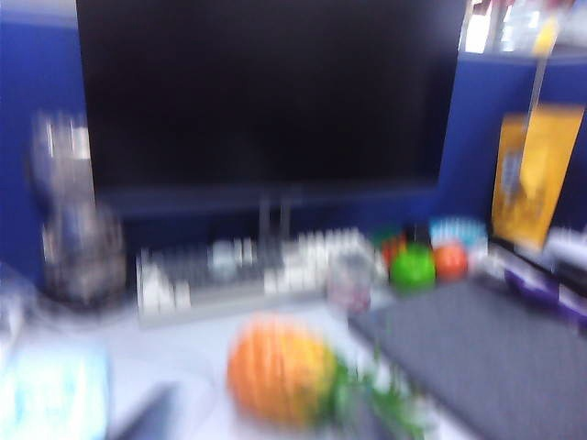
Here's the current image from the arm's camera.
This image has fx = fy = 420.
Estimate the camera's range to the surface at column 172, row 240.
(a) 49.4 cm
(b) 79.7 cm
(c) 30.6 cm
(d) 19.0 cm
b
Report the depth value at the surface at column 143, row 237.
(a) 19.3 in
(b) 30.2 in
b
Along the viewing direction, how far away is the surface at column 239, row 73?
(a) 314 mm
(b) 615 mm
b
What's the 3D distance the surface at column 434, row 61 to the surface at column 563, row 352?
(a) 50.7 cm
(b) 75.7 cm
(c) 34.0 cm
a
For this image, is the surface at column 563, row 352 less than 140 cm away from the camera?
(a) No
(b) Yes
b
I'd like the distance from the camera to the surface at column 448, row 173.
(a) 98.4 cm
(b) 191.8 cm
a
